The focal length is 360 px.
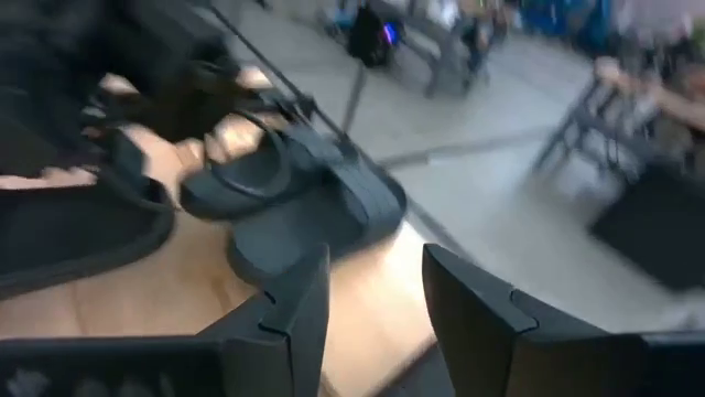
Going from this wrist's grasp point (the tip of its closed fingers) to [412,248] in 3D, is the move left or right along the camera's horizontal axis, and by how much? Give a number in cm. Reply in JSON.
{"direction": "right", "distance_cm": 6.3}

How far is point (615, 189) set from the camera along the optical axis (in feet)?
9.290

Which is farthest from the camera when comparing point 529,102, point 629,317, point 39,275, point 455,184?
point 529,102

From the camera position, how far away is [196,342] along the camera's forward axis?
36 millimetres

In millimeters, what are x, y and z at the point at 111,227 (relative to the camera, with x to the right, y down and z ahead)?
(-228, 29, 341)

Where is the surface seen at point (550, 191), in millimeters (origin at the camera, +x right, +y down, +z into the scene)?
(1470, -42, 2632)

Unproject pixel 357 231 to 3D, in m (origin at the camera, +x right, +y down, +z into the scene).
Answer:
(0.007, 0.036, 0.382)

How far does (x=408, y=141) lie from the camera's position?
2624 mm

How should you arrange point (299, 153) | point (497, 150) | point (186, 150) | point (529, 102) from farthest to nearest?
point (529, 102)
point (497, 150)
point (186, 150)
point (299, 153)

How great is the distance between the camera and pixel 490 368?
6.8cm

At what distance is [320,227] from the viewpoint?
37.2 centimetres

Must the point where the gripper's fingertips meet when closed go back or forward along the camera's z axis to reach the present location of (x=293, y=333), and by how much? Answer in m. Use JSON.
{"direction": "back", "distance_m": 0.047}

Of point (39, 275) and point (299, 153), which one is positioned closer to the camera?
point (39, 275)

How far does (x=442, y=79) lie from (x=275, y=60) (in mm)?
1602

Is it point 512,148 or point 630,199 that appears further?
point 512,148

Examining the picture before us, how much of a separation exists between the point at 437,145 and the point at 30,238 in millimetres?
2611

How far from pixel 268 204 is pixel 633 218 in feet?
8.017

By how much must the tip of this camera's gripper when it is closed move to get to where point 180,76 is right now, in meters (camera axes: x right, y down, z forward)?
(-0.109, -0.088, 0.096)

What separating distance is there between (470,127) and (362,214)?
299.3cm

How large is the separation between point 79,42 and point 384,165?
2.120 m

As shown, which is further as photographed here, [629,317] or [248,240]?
[629,317]

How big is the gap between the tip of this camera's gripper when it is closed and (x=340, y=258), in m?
0.261

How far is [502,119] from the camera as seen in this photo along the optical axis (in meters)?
3.484

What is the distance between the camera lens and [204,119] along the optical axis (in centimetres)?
23.5

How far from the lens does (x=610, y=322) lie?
1.751m

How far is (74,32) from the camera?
20.8 cm

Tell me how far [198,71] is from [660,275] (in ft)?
8.805
